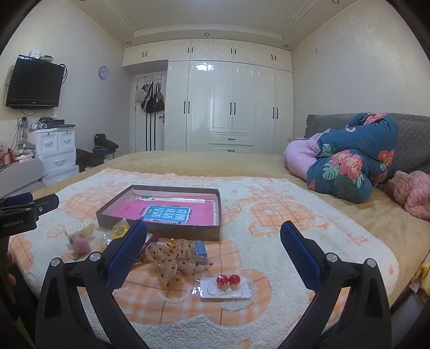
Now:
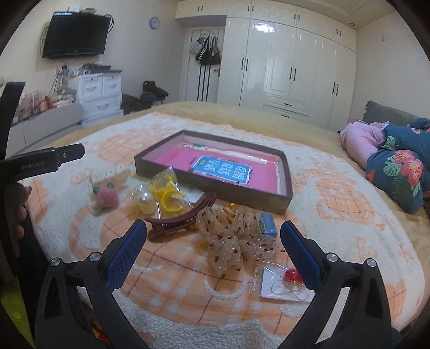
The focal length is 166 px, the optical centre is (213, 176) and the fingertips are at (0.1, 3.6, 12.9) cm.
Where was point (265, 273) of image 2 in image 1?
[202, 282]
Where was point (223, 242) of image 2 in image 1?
[165, 264]
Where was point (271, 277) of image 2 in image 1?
[206, 283]
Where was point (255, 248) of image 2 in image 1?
[189, 265]
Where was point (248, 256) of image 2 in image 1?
[186, 272]
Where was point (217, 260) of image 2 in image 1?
[162, 276]
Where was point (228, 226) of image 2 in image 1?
[170, 254]
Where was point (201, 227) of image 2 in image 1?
[149, 257]
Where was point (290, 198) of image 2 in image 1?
[218, 226]
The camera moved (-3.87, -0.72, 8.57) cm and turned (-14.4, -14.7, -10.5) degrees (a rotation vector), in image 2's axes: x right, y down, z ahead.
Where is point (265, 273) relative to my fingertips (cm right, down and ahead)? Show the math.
Same point in image 1: (202, 282)
Lens distortion: significant, but it mostly cancels in the depth
Corrected for the turn = (202, 282) rotated by (14.4, 14.7, 10.5) degrees = (230, 231)
Parallax in y = 231 - 273 = -42 px
Pixels from centre = 231 - 176 = 55 px
Depth = (focal length × move down - pixels from centre × move ahead) / parallax = (166 × (-0.72) - 55 × 8.57) / (-42) = (-119.52 - 471.35) / (-42) = -590.87 / (-42) = 14.1 cm
Right of the camera ≈ 5.3 cm
Down from the camera ≈ 9.9 cm
From the fingertips = (right, down, depth) - fingertips = (5.3, 9.9, 14.1) - (0.1, 3.6, 12.9) = (5.2, 6.3, 1.2) cm
If I closed now, would that point be between the fingertips? no
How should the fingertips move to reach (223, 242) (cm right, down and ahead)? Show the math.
Same point in image 1: (165, 264)
Lens distortion: too large to triangulate
Depth ≈ 16.2 cm
Right of the camera ≈ 1.1 cm
Down from the camera ≈ 6.8 cm
From the fingertips = (right, down, depth) - fingertips = (1.1, 6.8, 16.2) - (0.1, 3.6, 12.9) = (1.0, 3.2, 3.3) cm
If I closed now, would that point be between the fingertips? no
